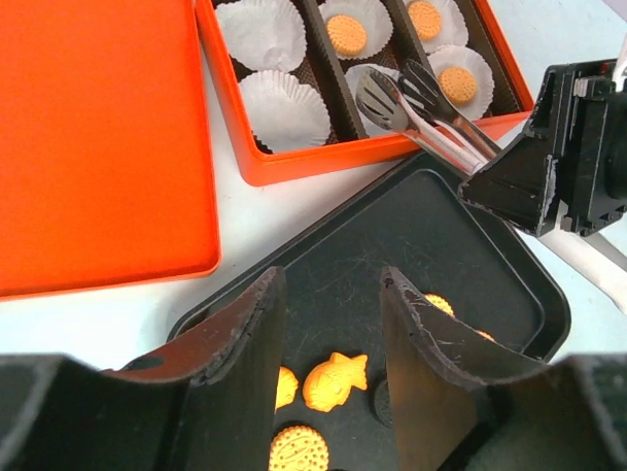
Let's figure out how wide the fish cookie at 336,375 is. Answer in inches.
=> 1.4in
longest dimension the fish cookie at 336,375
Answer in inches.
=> 2.5in
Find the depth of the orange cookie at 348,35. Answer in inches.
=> 18.7in
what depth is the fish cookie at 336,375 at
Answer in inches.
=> 14.2in
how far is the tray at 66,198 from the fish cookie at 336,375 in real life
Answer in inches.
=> 10.2in
